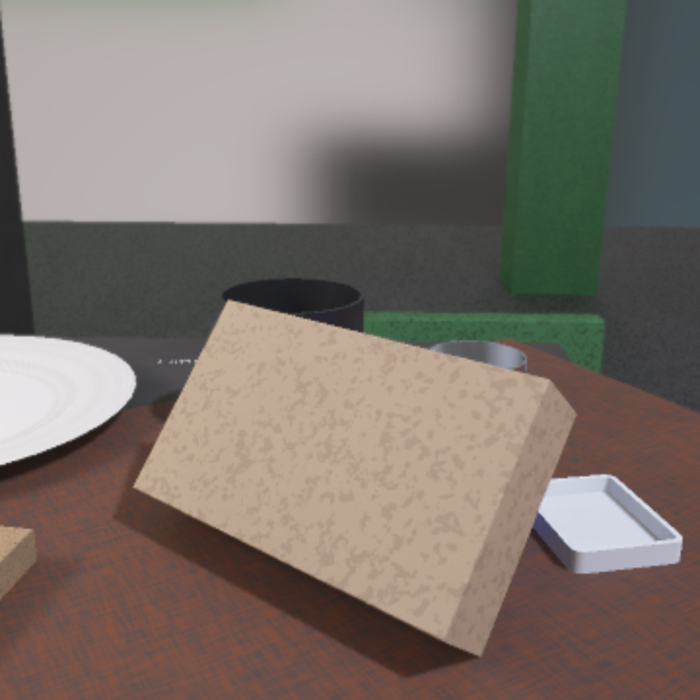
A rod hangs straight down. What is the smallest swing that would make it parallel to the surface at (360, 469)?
39°.
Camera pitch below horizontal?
18°.
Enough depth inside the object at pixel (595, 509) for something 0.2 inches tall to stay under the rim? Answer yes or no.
Yes.
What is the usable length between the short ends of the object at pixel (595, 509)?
2.4 inches.
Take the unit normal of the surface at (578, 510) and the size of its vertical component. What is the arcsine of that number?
90°.
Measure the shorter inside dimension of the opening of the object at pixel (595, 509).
1.9 inches.
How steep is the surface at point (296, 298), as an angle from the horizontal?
89°.
